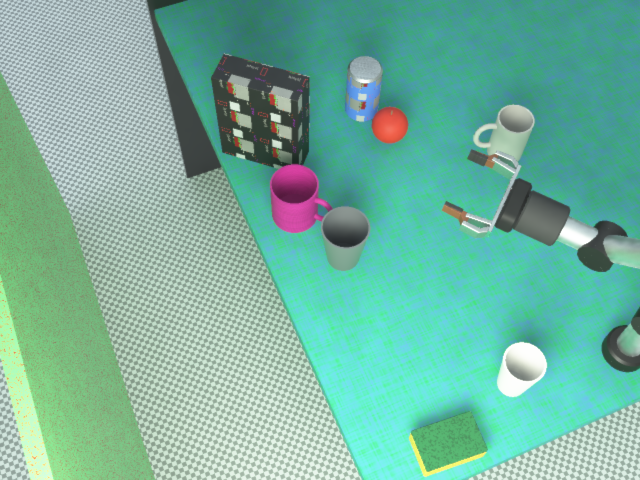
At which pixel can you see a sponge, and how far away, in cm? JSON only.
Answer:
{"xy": [447, 443], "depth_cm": 121.0}

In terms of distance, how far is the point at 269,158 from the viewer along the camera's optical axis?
1.481 meters

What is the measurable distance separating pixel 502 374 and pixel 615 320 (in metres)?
0.261

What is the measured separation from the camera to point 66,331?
48.70 inches

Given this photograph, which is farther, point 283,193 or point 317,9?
point 317,9

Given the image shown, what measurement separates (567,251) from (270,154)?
56.9cm

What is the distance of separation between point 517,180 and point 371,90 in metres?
0.364

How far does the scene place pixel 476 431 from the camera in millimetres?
1220

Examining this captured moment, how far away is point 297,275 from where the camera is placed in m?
1.389

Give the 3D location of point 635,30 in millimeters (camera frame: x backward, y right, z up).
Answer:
(-1697, 679, 451)

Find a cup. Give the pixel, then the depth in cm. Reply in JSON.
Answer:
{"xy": [521, 367], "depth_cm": 128.5}

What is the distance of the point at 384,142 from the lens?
4.982 ft

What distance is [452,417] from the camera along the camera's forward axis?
4.035 feet

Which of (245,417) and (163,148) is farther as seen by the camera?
(163,148)

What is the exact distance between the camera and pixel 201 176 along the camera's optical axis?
2260mm

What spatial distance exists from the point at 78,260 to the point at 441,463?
3.598 feet

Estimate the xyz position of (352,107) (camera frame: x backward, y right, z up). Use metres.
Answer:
(-1.529, 0.063, 0.257)

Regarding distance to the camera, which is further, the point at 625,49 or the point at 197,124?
the point at 197,124

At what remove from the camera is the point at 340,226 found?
138.0 cm
